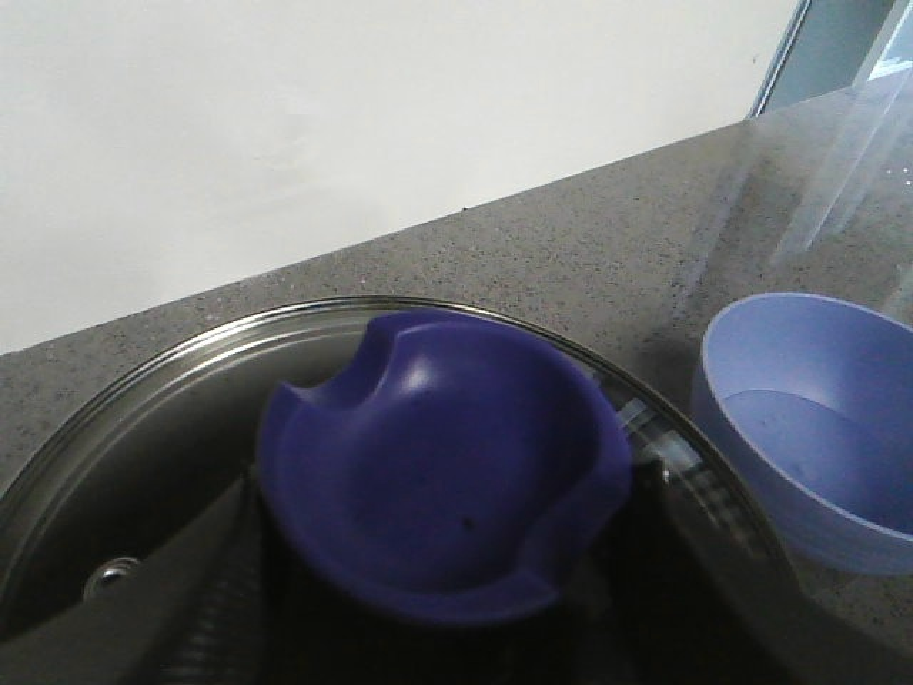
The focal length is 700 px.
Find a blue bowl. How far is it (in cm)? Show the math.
Pixel: (445, 478)
Endpoints: (323, 383), (579, 558)
Span in pixels = sqrt((579 - 323)^2 + (558 - 383)^2) = 310 px
Actual span ≈ 5.3 cm
Distance = focal length * actual span / span in pixels = 700 * 5.3 / 310 = 12.0 cm
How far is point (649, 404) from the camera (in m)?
0.191
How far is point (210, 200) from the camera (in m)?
0.376
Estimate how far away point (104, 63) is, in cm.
30.2
